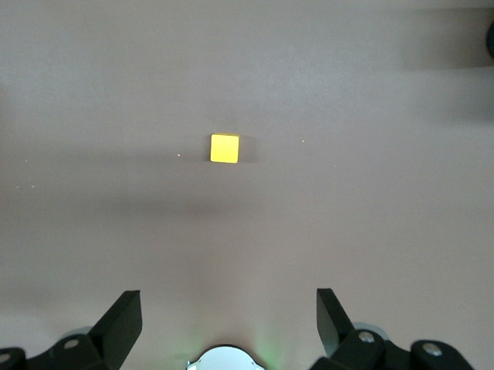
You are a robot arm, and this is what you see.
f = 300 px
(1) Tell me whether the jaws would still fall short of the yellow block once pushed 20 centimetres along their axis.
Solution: yes
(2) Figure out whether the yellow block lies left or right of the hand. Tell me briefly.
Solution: The yellow block? left.
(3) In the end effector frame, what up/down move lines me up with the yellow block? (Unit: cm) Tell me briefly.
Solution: 9.3 centimetres up relative to the gripper axis.
